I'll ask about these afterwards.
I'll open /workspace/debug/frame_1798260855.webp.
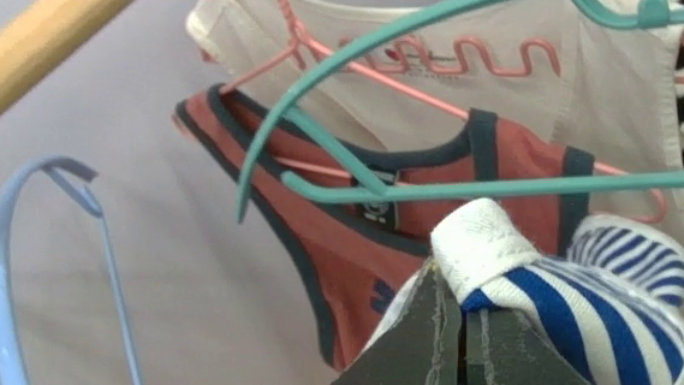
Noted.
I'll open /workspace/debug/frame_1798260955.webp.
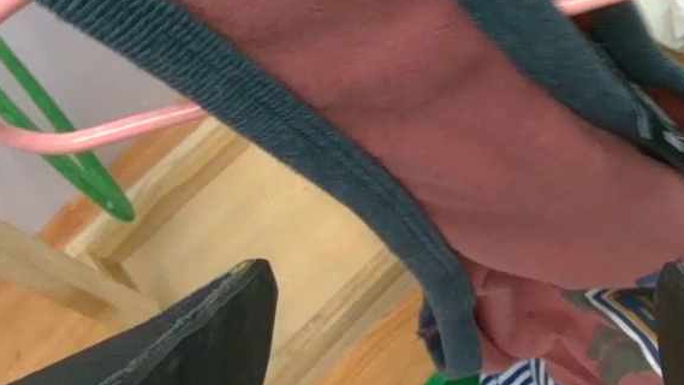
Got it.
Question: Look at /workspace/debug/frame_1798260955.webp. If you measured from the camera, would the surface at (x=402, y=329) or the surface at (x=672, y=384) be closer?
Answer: The surface at (x=672, y=384).

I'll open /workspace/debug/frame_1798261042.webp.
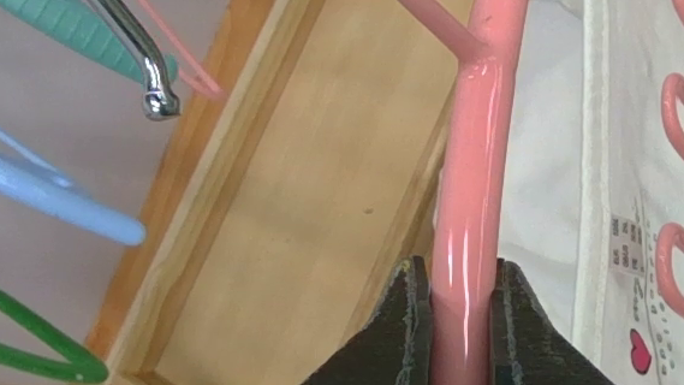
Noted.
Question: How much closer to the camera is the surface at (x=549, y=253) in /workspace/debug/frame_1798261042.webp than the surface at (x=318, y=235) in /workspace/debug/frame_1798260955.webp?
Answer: 27.4 centimetres.

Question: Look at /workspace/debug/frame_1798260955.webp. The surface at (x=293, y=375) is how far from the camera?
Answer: ~60.9 centimetres.

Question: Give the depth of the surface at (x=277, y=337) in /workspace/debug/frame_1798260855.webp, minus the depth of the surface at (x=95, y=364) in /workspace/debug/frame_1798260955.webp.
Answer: 72.5 centimetres.

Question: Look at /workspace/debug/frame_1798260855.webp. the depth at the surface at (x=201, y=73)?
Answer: ~69.9 centimetres.

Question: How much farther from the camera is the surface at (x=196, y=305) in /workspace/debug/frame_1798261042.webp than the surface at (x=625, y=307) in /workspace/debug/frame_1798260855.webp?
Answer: 65.4 centimetres.

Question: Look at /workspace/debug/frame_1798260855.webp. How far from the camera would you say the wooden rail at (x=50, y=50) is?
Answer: ~37.9 centimetres.

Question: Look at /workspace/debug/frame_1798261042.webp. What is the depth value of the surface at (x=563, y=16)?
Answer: ~46.8 centimetres.

